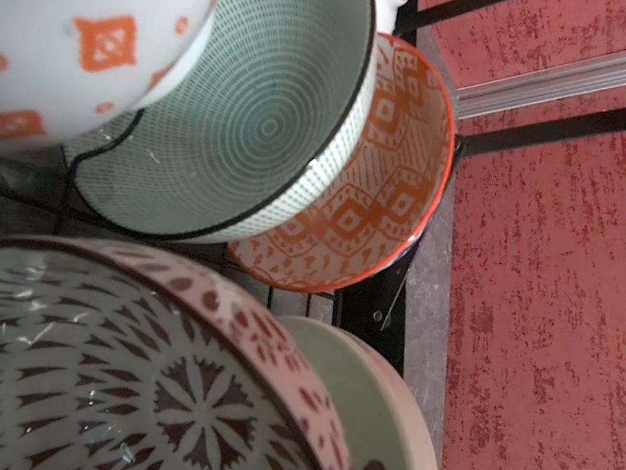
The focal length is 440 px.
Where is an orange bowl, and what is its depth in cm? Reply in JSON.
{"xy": [370, 213], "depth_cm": 18.6}
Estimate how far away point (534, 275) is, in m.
0.602
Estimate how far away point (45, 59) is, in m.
0.066
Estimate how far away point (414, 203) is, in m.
0.174
